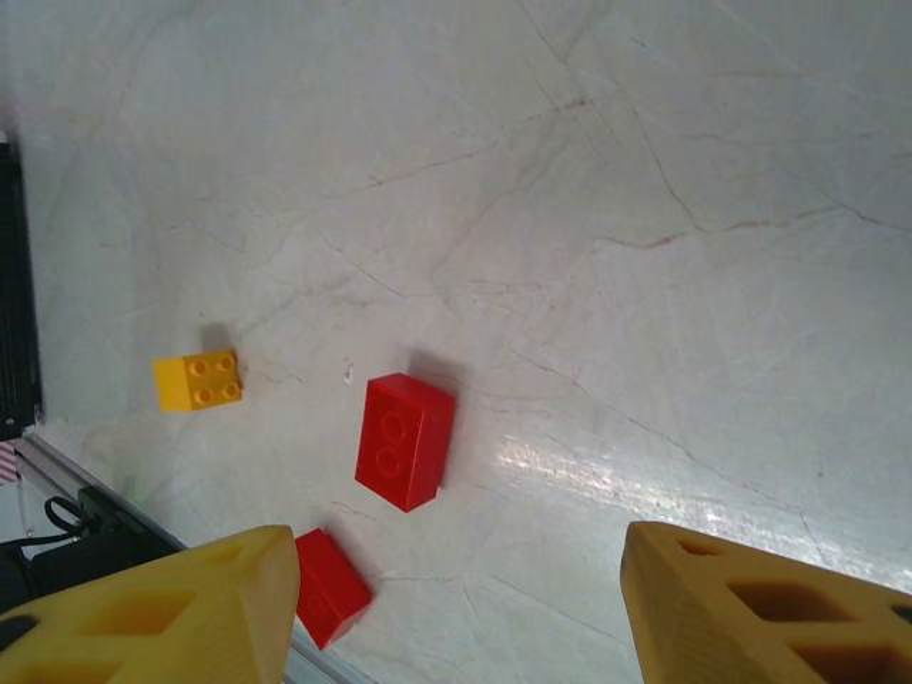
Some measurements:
From end to end, how long is the oblong red plastic brick @ 406,426?
5.2 cm.
What gripper opening do I need for the oblong red plastic brick @ 406,426?
3.7 cm.
What's the distance from my viewpoint to the oblong red plastic brick @ 406,426?
22.3 cm.
